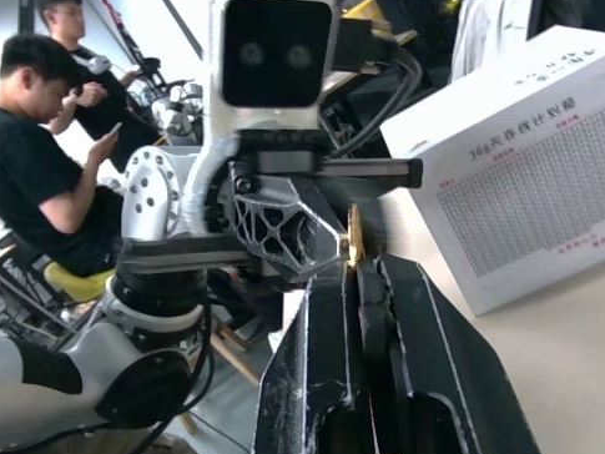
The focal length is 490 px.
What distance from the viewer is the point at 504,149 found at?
329 mm

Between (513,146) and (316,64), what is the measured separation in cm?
20.0

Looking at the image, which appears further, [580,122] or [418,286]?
[580,122]

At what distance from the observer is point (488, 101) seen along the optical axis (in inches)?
13.66

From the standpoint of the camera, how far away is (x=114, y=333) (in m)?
0.337

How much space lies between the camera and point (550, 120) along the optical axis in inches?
12.73

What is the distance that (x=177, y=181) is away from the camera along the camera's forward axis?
0.272 metres

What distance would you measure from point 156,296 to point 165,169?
0.316ft

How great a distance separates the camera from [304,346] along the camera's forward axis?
0.067 meters

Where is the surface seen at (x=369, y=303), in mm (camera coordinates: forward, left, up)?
(74, -10, -12)

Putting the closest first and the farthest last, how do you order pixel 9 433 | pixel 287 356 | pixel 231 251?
pixel 287 356 → pixel 231 251 → pixel 9 433

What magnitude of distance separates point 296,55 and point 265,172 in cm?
4.5

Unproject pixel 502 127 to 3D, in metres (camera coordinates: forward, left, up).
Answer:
(0.326, -0.132, 0.066)

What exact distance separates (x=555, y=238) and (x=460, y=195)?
0.087 m

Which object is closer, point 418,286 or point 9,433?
point 418,286

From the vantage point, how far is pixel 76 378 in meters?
0.326

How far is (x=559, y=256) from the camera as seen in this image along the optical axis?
370 millimetres

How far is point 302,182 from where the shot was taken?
159mm

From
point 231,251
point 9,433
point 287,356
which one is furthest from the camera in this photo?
point 9,433

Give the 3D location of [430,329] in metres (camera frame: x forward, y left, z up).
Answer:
(0.067, -0.018, -0.014)

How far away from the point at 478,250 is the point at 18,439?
33.9 cm

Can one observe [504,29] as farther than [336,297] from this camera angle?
Yes

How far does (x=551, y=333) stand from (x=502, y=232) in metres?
0.082
